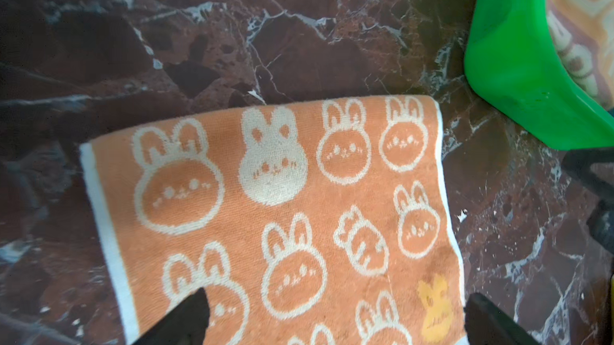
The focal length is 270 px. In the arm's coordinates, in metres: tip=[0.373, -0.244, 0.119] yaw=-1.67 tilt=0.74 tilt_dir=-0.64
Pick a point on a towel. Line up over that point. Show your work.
Towel: pixel (282, 207)
Going straight down, the gripper lands at: (269, 257)
Gap right in the picture ~ 0.008 m
Gap up in the picture ~ 0.033 m
Picture right, in the arm's axes = (cos(yaw), sin(yaw)) = (cos(-1.67), sin(-1.67)) = (-0.099, -0.995)
Picture up, in the arm's axes = (-sin(yaw), cos(yaw)) = (0.995, -0.099)
Move = gap right * picture right + gap up * picture up = 0.008 * (-0.099, -0.995) + 0.033 * (0.995, -0.099) = (0.032, -0.011) m
Goal = tip + move = (0.373, -0.244) + (0.032, -0.011) = (0.405, -0.255) m
Distance to move = sqrt(0.032**2 + (-0.011)**2) = 0.034 m
Lined up before the move (within 0.02 m)? 0.034 >= 0.02, so no
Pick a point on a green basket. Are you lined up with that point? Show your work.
Green basket: pixel (516, 75)
Going straight down, the gripper lands at: (269, 257)
Gap right in the picture ~ 0.202 m
Gap up in the picture ~ 0.140 m
Picture right, in the arm's axes = (cos(yaw), sin(yaw)) = (cos(-1.67), sin(-1.67)) = (-0.099, -0.995)
Picture up, in the arm's axes = (-sin(yaw), cos(yaw)) = (0.995, -0.099)
Move = gap right * picture right + gap up * picture up = 0.202 * (-0.099, -0.995) + 0.140 * (0.995, -0.099) = (0.119, -0.215) m
Goal = tip + move = (0.373, -0.244) + (0.119, -0.215) = (0.492, -0.459) m
Distance to move = sqrt(0.119**2 + (-0.215)**2) = 0.246 m
Lined up (within 0.02 m)? 0.246 >= 0.02, so no
